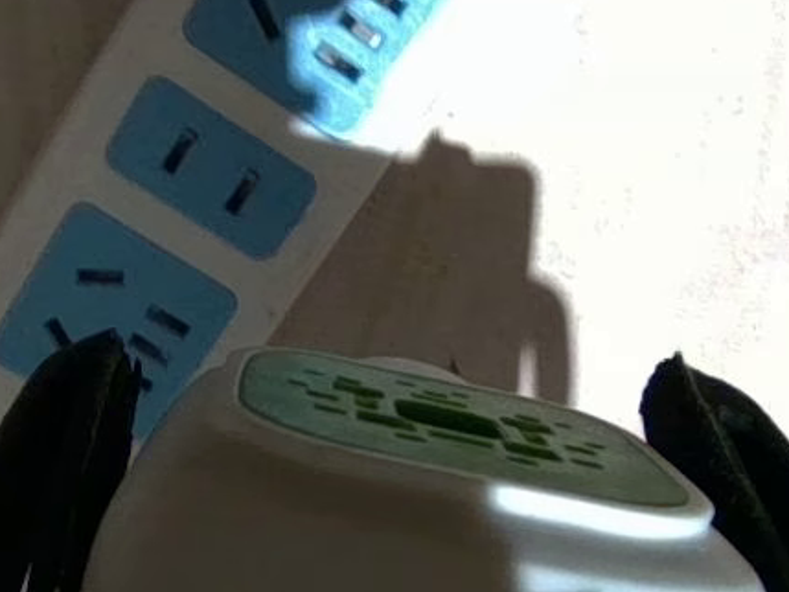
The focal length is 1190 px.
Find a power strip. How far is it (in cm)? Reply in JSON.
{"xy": [280, 56], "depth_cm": 20.6}
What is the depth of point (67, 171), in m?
0.213
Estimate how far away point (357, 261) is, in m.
0.245
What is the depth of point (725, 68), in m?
0.229
